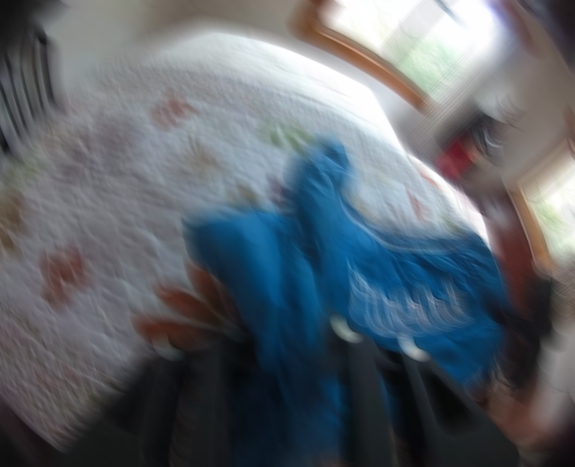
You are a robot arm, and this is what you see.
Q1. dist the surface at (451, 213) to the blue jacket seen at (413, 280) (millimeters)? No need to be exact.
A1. 598 millimetres

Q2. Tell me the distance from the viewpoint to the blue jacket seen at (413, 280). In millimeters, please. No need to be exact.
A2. 260 millimetres

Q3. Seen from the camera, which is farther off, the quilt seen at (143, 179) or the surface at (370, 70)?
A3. the surface at (370, 70)

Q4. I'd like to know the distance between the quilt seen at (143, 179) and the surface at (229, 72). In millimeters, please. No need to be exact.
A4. 430 millimetres

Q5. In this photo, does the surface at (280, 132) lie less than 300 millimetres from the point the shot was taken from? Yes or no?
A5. no

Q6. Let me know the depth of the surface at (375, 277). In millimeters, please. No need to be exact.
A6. 260 millimetres

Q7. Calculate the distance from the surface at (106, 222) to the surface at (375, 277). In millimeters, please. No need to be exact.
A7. 339 millimetres

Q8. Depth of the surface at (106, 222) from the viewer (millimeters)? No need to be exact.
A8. 197 millimetres

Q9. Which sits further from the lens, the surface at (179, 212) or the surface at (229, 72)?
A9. the surface at (229, 72)

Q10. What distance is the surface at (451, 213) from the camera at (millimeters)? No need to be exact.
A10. 649 millimetres

